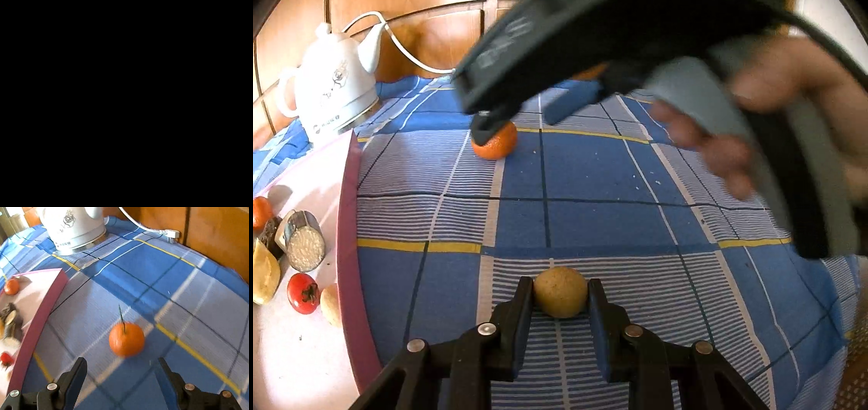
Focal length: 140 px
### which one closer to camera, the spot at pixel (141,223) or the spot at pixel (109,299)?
spot at pixel (109,299)

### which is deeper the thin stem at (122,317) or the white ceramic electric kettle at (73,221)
white ceramic electric kettle

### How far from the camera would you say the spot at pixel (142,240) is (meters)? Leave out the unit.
0.300

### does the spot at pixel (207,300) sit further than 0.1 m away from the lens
Yes.

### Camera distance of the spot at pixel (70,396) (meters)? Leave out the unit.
0.067

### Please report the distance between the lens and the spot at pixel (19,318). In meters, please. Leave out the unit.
0.191

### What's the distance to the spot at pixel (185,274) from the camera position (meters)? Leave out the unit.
0.227

